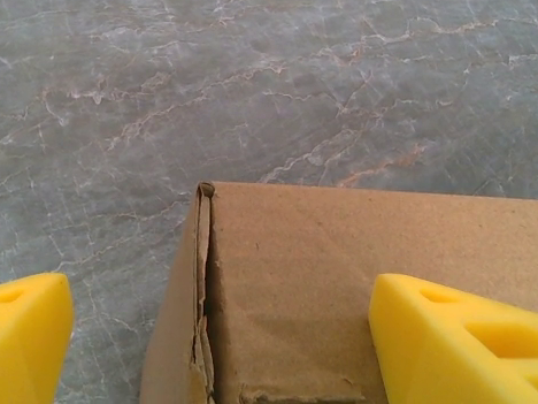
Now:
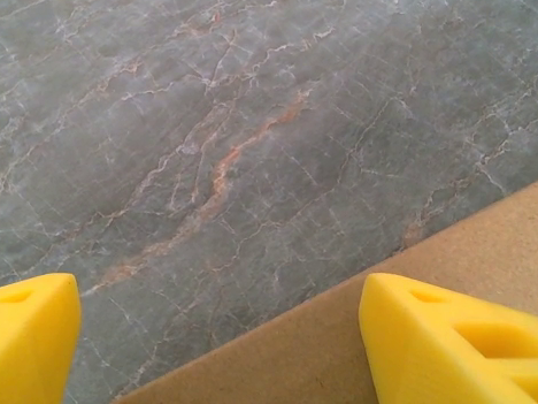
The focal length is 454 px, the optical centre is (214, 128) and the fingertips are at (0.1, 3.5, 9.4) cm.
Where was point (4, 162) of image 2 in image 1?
[143, 109]
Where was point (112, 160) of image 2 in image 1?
[244, 144]
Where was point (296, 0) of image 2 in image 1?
[426, 65]
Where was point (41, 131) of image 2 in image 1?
[184, 94]
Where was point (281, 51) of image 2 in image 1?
[406, 104]
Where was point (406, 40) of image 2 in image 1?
[511, 135]
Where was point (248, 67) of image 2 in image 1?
[377, 107]
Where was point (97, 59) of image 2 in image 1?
[247, 49]
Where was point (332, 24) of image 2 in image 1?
[453, 98]
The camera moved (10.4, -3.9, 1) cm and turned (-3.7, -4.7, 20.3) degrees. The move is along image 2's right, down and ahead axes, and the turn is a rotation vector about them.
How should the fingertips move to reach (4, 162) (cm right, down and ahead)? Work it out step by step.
Match in image 1: (143, 109)
Lens distortion: small
Without the rotation = (143, 109) rotated by (3.7, 4.7, -20.3) degrees = (173, 100)
Shift in x = 173 − 4 = 169 px
Pixels from centre = 173 − 214 = -41 px
Depth = (focal length × move right − pixels from centre × move ahead) / shift = (454 × 10.4 − (-41) × 1) / 169 = (4721.6 − (-41)) / 169 = 4762.6 / 169 = 28.2 cm
Right of the camera ≈ -13.2 cm
Down from the camera ≈ 2.1 cm
Offset = (right, down, depth) − fingertips = (-13.2, 2.1, 28.2) − (0.1, 3.5, 9.4) = (-13.3, -1.4, 18.8) cm
Between the fingers? no
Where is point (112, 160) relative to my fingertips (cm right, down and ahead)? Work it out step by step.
Match in image 1: (244, 144)
Lens distortion: small
Without the rotation = (244, 144) rotated by (3.7, 4.7, -20.3) degrees = (280, 97)
Shift in x = 280 − 112 = 168 px
Pixels from centre = 280 − 214 = 66 px
Depth = (focal length × move right − pixels from centre × move ahead) / shift = (454 × 10.4 − 66 × 1) / 168 = (4721.6 − 66) / 168 = 4655.6 / 168 = 27.7 cm
Right of the camera = (x − centre x) × depth / focal length = (112 − 214) × 27.7 / 454 = -6.2 cm
Down from the camera = (y − centre y) × depth / focal length = (160 − 128) × 27.7 / 454 = 2.0 cm
Offset = (right, down, depth) − fingertips = (-6.2, 2.0, 27.7) − (0.1, 3.5, 9.4) = (-6.3, -1.5, 18.3) cm
Between the fingers? no
